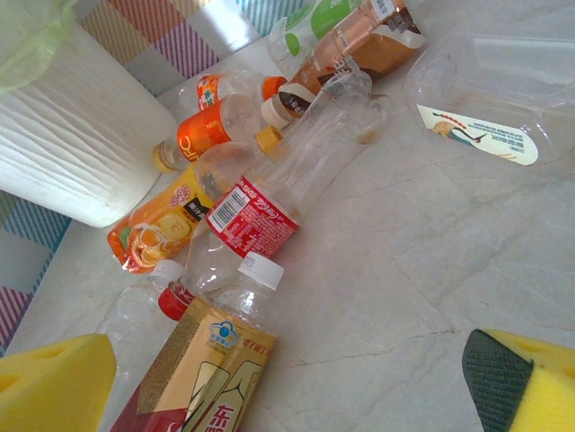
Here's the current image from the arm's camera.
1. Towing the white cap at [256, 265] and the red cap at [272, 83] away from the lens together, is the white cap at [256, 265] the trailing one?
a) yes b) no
a) yes
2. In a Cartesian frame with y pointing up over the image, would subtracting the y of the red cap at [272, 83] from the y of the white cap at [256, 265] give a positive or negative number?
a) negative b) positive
a) negative
